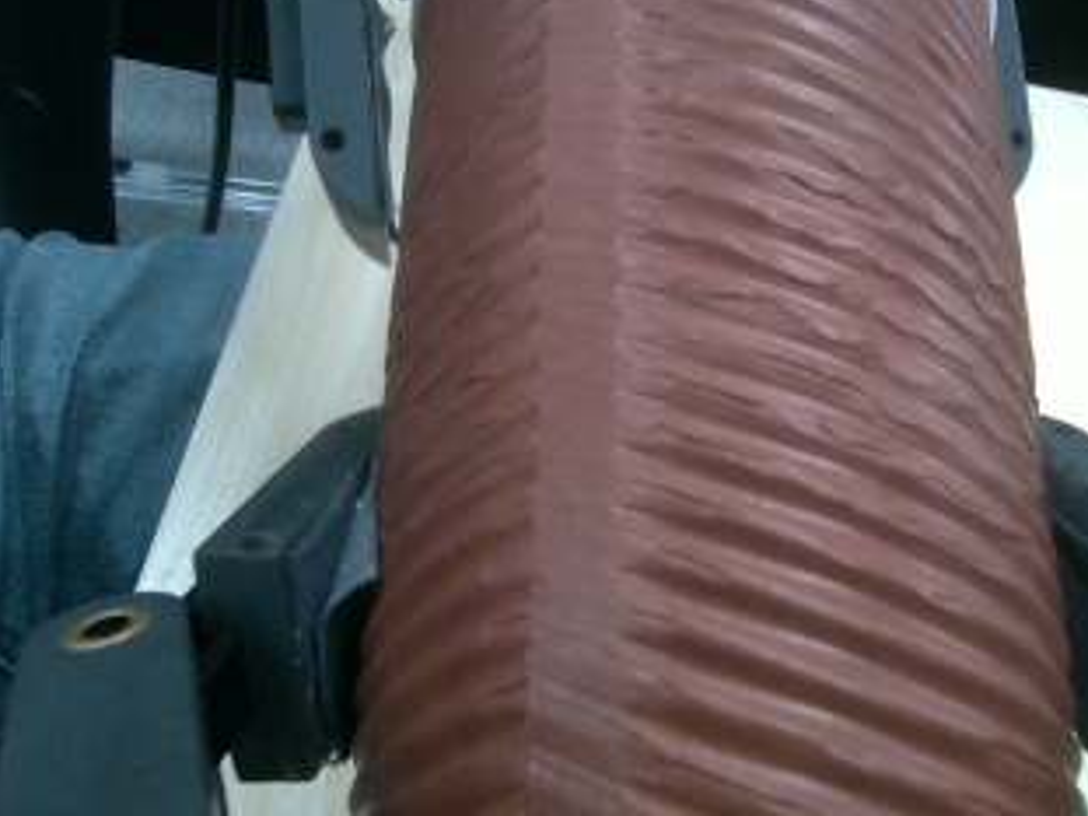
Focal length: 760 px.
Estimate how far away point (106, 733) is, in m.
0.048
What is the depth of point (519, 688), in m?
0.051
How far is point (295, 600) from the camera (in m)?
0.063
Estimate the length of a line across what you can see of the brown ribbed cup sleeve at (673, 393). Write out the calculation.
True size ≈ 5.8 cm
Edge pixels: (388, 392), (1028, 395)
Size in pixels = sqrt((1028 - 388)^2 + (395 - 392)^2) = 640 px
